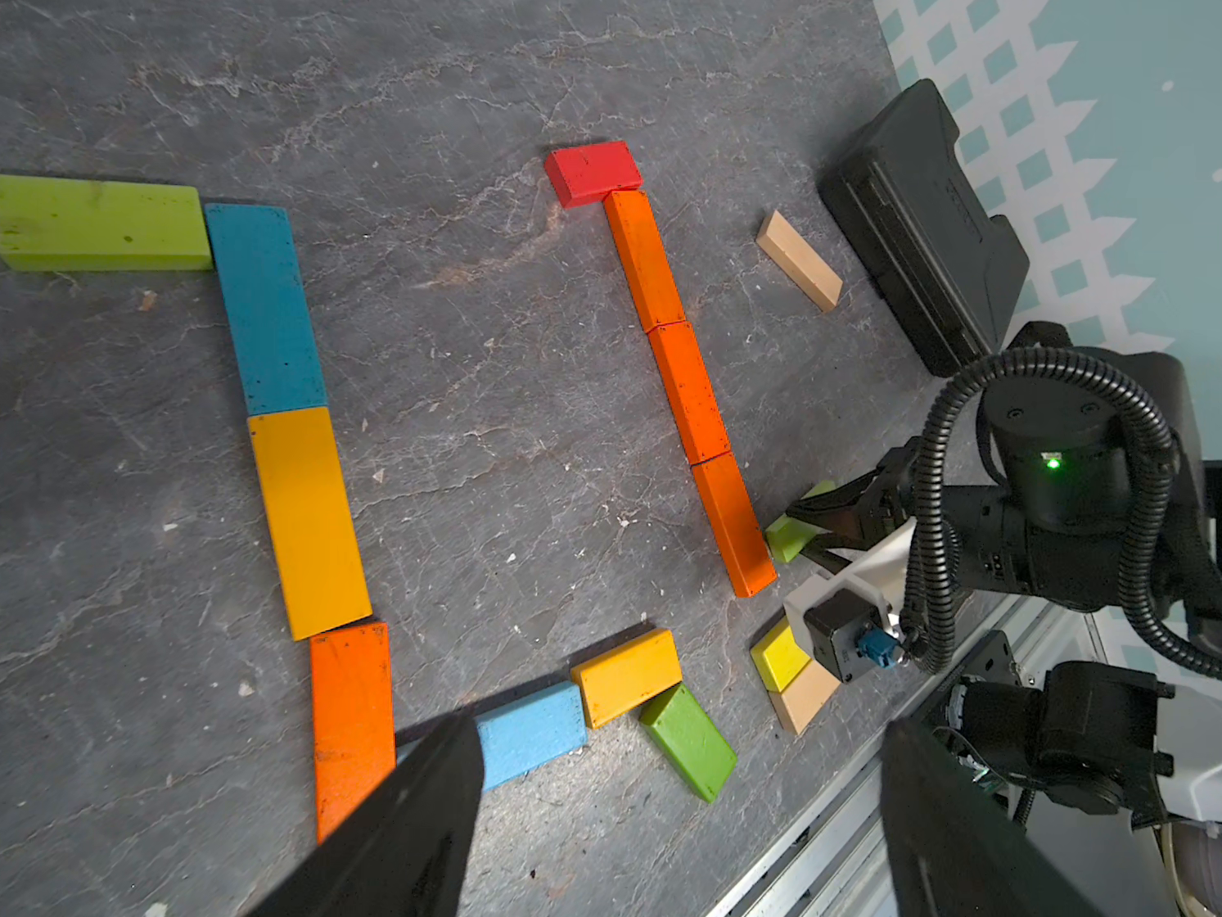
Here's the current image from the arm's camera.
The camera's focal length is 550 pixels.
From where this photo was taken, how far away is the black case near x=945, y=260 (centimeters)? about 50.6 cm
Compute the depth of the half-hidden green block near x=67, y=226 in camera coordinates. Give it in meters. about 0.209 m
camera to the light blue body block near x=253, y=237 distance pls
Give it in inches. about 9.6 in
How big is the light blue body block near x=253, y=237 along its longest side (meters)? about 0.089 m
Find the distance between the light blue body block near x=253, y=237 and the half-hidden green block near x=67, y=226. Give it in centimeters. about 5.7 cm
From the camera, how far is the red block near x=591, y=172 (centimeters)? about 35.6 cm
